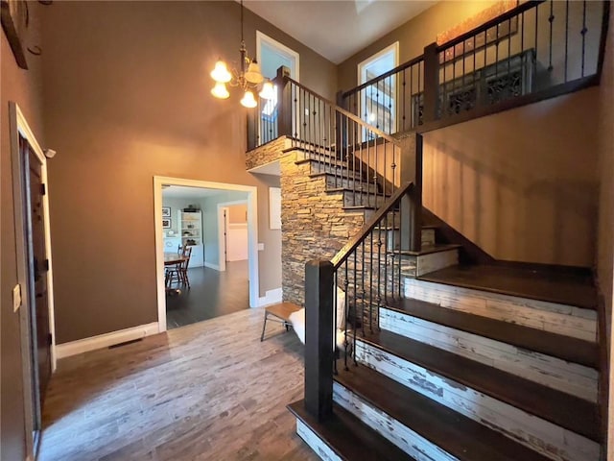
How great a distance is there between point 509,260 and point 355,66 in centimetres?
526

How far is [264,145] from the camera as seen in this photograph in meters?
3.87

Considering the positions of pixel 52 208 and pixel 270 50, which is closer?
pixel 52 208

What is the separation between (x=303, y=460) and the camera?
153cm

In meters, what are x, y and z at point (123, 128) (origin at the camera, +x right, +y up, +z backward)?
(-2.33, 1.30, -3.12)

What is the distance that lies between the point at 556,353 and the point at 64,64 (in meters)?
4.87

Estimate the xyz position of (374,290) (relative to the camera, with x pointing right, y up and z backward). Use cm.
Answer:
(69, -61, -251)

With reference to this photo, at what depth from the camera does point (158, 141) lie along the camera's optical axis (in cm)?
338

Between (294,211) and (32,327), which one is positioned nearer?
(32,327)

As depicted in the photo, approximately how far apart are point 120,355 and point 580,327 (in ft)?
13.1

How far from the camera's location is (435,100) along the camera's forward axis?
2.98 m

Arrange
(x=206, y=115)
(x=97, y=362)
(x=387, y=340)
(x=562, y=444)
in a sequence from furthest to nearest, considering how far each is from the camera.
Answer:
(x=206, y=115) > (x=97, y=362) > (x=387, y=340) > (x=562, y=444)

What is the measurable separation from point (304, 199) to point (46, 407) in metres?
3.08

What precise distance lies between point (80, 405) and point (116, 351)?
3.07 feet

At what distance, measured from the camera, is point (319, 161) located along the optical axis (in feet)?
11.0

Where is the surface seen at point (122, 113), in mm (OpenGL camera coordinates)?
(-2340, 1477, -3115)

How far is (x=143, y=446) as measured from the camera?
1645 millimetres

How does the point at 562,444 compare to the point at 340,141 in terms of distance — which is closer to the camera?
the point at 562,444

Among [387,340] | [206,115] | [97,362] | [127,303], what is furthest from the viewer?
[206,115]

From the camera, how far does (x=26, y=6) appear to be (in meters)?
1.82

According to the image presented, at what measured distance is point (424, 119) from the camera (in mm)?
3088

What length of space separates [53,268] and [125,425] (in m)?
2.01

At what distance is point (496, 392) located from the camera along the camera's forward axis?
46.6 inches
